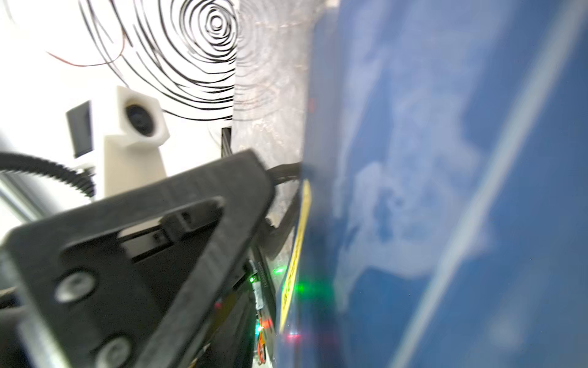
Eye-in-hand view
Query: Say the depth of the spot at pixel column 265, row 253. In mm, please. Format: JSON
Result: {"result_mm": 168}
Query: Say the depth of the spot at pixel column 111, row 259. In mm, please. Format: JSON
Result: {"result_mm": 70}
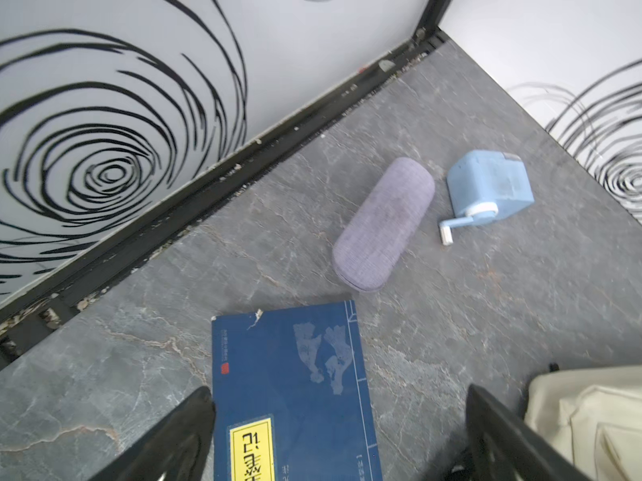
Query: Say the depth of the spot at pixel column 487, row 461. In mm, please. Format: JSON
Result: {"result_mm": 77}
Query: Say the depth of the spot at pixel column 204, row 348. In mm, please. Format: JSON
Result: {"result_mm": 238}
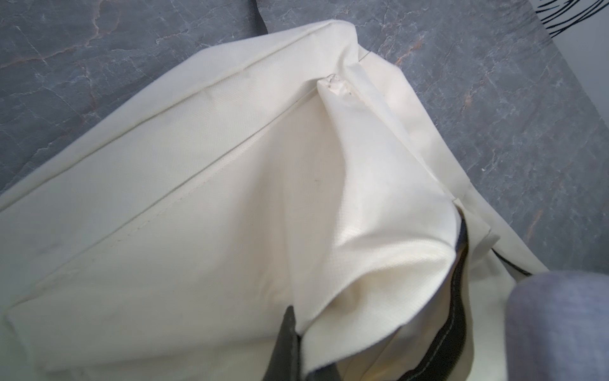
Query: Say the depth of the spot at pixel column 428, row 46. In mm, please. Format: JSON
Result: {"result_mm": 299}
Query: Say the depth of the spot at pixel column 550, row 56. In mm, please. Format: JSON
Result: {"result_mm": 362}
